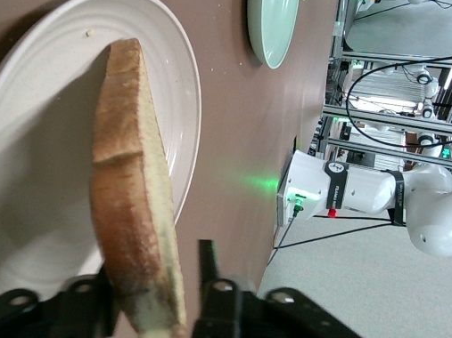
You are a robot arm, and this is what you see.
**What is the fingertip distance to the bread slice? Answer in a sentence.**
It's 0.069 meters.

